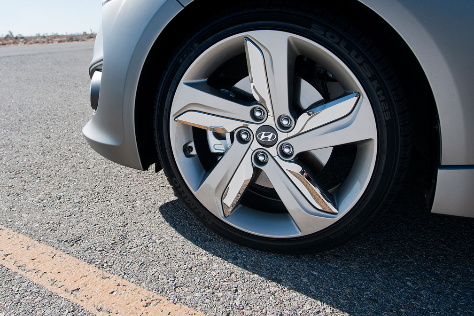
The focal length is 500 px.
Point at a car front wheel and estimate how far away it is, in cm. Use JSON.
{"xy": [282, 128], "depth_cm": 120.0}
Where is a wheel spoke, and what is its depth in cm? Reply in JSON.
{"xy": [339, 130], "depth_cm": 116.0}
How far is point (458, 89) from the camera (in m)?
1.031
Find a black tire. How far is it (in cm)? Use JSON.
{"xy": [357, 64], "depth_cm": 112.0}
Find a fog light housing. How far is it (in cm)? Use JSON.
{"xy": [95, 88], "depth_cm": 141.6}
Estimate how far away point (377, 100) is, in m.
1.117
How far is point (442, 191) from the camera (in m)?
1.104
